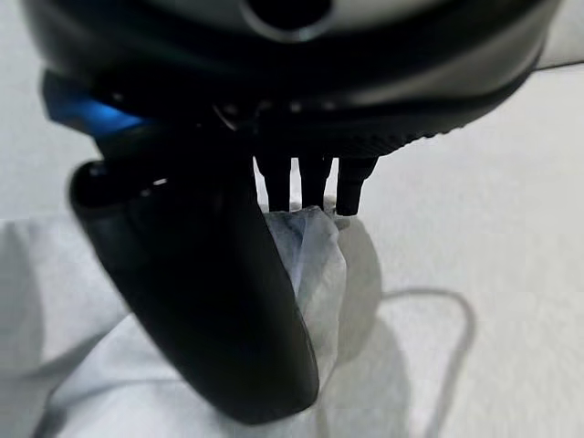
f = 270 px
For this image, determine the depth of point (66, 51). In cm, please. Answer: approx. 5.2 cm
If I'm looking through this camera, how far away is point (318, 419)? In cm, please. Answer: approx. 12.5 cm
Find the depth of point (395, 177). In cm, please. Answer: approx. 24.1 cm
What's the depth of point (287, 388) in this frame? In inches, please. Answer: approx. 3.1 in
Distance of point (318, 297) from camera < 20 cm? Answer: yes
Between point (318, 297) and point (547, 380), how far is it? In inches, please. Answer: approx. 4.0 in
